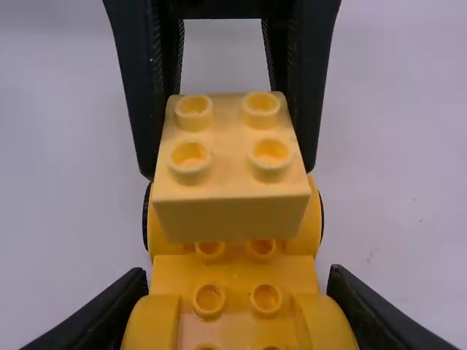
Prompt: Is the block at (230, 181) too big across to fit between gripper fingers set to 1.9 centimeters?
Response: Yep.

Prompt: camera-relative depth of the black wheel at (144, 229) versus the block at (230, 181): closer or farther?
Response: Farther.

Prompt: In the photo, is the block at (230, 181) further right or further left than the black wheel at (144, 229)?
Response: Right.

